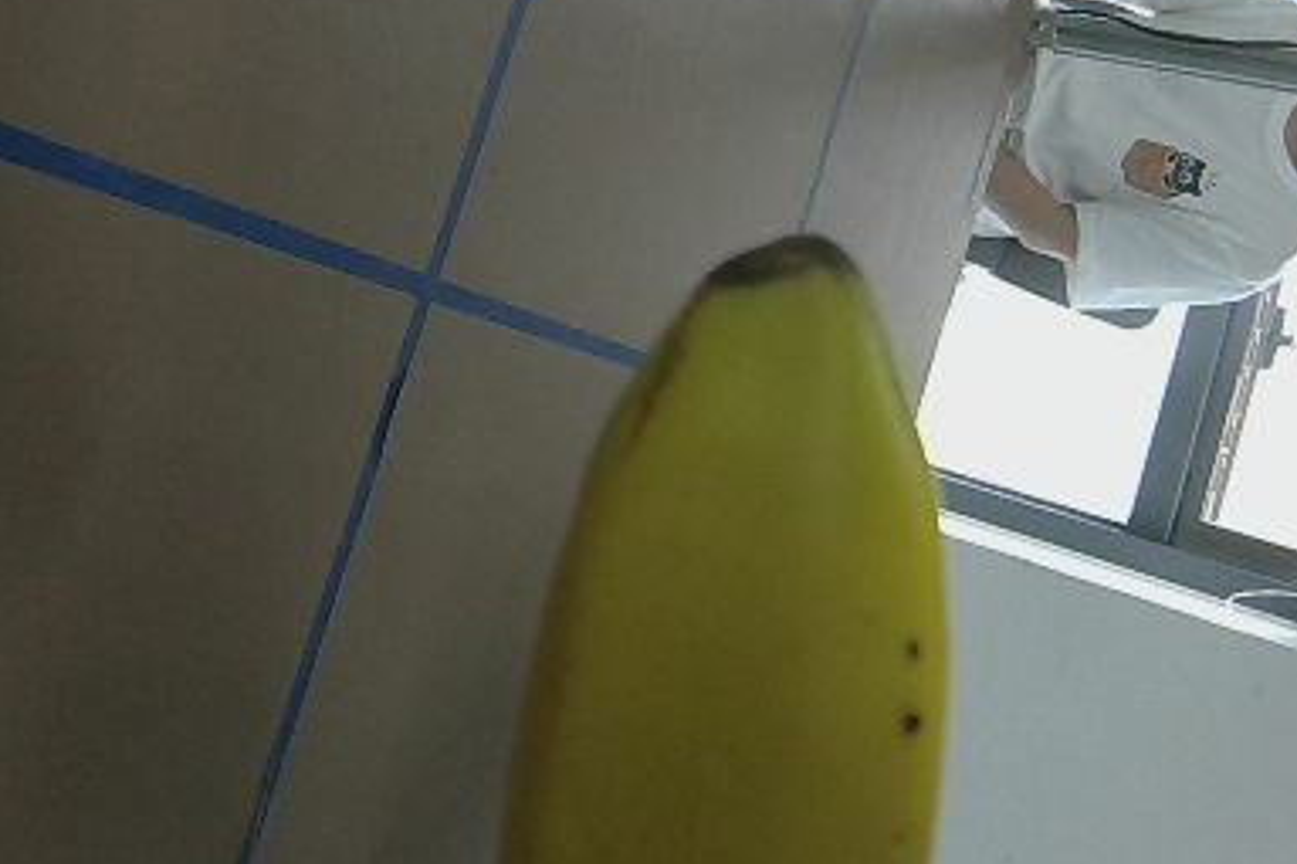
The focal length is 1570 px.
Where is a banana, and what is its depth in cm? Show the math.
Location: (726, 764)
Opposite edges: (547, 623), (944, 667)
Size in pixels = sqrt((944 - 547)**2 + (667 - 623)**2) = 399 px
True size ~ 3.4 cm
Depth = focal length * true size / size in pixels = 1570 * 3.4 / 399 = 13.4 cm
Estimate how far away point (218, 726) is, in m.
0.610
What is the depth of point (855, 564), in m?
0.131
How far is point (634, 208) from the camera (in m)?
0.809
